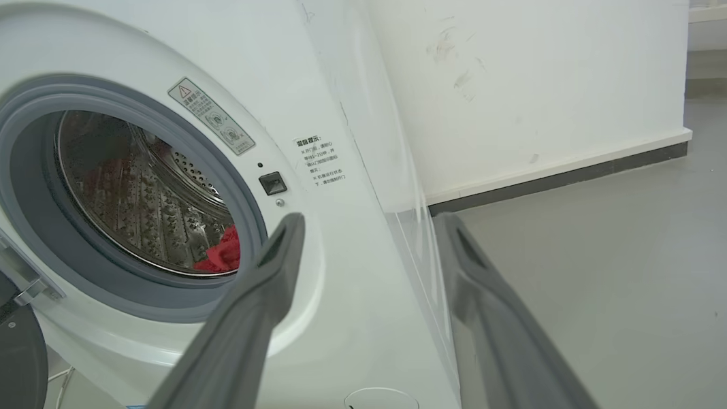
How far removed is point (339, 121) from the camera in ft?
0.918

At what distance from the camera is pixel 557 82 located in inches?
31.08

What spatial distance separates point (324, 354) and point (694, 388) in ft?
1.738

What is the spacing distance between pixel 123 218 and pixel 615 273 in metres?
0.940

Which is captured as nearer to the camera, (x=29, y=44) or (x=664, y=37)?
(x=29, y=44)

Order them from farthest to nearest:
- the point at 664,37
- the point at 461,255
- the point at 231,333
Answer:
the point at 664,37 → the point at 461,255 → the point at 231,333

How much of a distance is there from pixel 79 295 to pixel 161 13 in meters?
0.449

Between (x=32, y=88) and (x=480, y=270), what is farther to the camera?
(x=32, y=88)

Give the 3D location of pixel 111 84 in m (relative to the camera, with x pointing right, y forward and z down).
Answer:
(-0.231, 0.302, -0.110)

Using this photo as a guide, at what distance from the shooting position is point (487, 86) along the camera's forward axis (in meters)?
0.815

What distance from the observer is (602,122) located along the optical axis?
2.703 feet

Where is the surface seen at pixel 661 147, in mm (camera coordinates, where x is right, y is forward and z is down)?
(763, 828, -146)

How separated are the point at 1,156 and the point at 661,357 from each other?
928mm

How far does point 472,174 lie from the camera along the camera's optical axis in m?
0.944

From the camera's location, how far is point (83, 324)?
1.665ft

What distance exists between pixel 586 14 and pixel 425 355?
2.585 feet

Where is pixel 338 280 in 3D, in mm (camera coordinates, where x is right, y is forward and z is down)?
(-28, 376, 85)

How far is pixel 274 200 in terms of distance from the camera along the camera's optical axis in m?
0.353

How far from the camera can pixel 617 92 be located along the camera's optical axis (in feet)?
2.568

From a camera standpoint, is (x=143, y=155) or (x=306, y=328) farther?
(x=143, y=155)

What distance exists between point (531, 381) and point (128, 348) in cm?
63.6

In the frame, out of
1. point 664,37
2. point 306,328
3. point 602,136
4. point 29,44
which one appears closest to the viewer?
point 29,44

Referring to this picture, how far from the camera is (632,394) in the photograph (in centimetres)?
47.5
